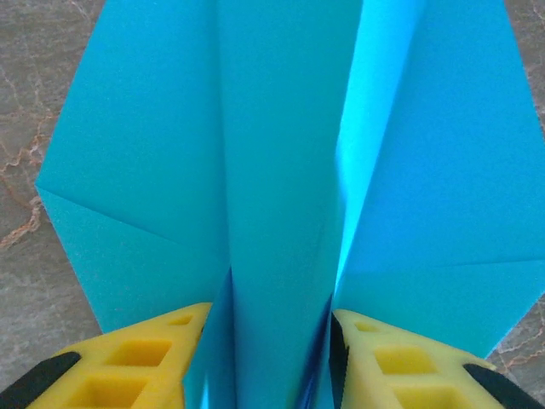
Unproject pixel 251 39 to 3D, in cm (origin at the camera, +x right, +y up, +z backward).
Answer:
(-0.5, 4.5, -9.1)

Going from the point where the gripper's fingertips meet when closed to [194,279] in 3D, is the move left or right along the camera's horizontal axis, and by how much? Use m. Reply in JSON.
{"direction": "left", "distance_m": 0.022}

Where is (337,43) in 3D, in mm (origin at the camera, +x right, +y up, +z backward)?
(18, 43, -89)

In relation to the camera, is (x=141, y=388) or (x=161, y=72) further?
(x=161, y=72)

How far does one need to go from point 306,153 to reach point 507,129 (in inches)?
2.30

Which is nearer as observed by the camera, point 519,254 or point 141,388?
point 141,388

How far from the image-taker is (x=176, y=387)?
6.1 cm

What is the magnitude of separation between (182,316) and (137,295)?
0.050ft

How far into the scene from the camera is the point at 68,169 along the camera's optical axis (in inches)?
3.68

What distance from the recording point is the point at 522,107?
0.095 m

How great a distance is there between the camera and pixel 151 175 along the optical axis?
0.094 metres

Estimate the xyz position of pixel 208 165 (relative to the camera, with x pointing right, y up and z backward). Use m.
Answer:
(-0.017, 0.011, -0.094)

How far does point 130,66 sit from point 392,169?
80 mm

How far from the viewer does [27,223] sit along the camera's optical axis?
0.306 ft

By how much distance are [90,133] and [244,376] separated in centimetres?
8.1

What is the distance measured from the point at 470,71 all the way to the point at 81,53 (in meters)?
0.113

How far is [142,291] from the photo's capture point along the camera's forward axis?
0.092 meters

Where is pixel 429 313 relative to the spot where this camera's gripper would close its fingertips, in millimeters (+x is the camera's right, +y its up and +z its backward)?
(45, 4, -1)

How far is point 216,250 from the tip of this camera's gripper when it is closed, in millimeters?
27

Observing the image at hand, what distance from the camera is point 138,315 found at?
0.092 metres

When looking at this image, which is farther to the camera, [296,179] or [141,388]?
[296,179]

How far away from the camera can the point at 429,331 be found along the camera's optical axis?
0.312 ft

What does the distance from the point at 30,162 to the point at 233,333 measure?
0.248 ft

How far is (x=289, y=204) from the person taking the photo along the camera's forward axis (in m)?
0.090
